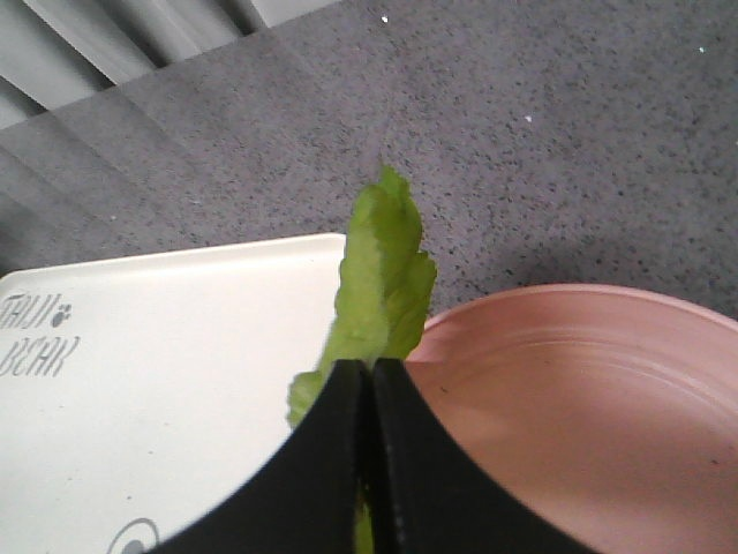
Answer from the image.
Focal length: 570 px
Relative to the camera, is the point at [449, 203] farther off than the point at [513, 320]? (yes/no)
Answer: yes
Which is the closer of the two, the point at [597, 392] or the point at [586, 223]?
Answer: the point at [597, 392]
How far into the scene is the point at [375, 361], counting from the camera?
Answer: about 0.116 meters
